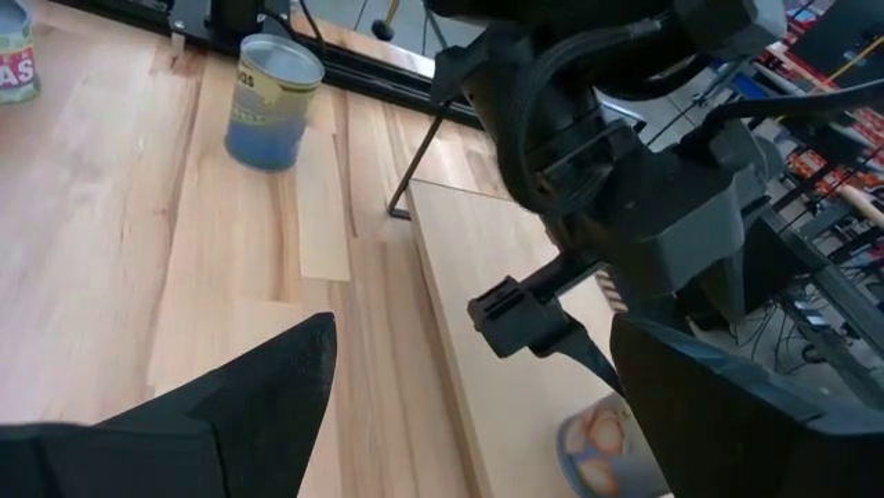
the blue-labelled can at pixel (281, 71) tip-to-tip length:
11.6 centimeters
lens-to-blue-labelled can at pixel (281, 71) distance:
36.5 centimeters
